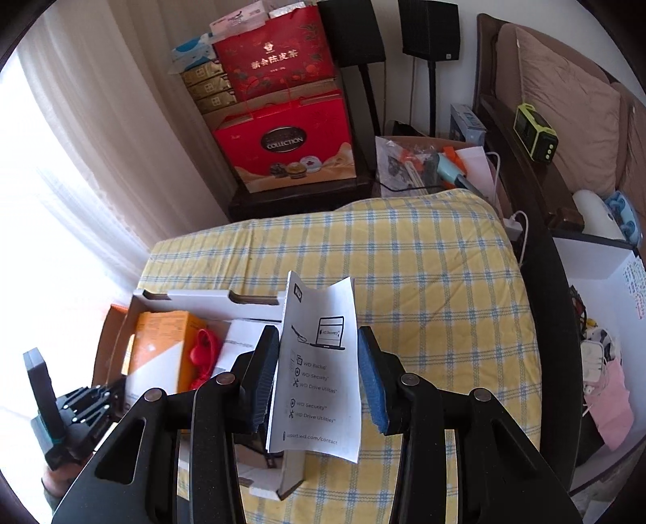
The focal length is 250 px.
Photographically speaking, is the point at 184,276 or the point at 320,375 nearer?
the point at 320,375

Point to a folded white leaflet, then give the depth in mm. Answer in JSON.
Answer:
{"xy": [319, 371], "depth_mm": 113}

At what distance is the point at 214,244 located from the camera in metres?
0.370

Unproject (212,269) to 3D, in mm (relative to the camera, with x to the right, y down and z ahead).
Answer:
(-155, 2, 345)

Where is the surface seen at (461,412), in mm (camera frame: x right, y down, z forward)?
(47, 48, 61)

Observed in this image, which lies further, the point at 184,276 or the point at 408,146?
the point at 408,146

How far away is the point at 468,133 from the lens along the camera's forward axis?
0.621 meters

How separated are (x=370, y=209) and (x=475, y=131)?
0.638 m

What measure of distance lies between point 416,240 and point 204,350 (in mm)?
282

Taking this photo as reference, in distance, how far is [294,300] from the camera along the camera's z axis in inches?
5.10

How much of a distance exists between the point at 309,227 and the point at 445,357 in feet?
0.786

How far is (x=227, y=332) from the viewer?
260 mm

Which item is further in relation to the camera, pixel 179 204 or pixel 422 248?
pixel 179 204

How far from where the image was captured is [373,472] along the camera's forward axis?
0.553 feet

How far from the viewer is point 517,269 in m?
0.238

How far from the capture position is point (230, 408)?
0.067 meters

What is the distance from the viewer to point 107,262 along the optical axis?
0.429 m

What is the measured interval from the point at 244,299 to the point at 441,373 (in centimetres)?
21.1
